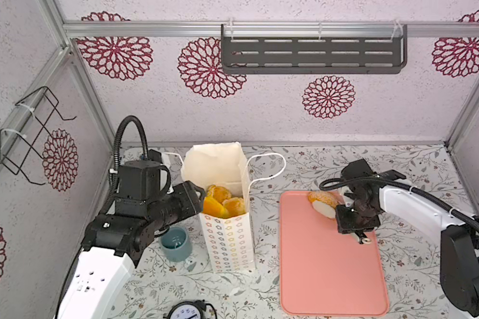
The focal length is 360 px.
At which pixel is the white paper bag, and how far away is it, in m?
(206, 165), 0.904 m
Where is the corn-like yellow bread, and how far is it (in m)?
(219, 193), 0.960 m
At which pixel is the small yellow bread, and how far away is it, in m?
(235, 206), 0.887 m
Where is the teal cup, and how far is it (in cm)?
(177, 247), 90.6 cm
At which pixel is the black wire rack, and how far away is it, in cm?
(29, 127), 80.4 cm
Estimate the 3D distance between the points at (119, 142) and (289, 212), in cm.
60.2
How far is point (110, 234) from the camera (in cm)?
50.7
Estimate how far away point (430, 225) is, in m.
0.57
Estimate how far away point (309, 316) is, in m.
0.86
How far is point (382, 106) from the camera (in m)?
1.18
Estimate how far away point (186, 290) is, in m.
0.91
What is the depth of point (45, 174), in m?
0.91
